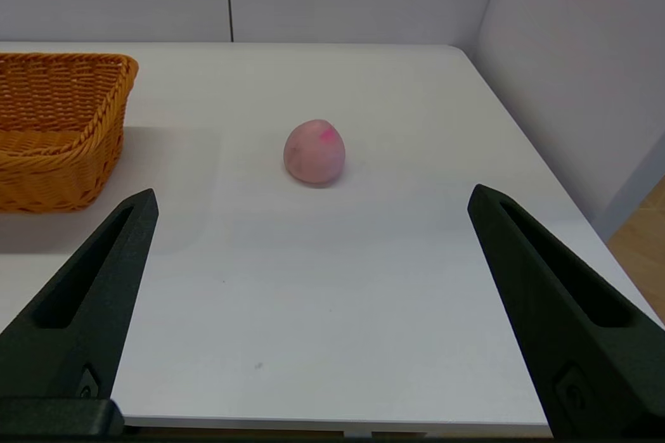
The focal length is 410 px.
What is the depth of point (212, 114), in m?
0.492
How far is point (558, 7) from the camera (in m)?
0.451
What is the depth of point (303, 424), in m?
0.234
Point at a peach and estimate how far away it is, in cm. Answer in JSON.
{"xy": [314, 151], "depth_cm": 37.3}
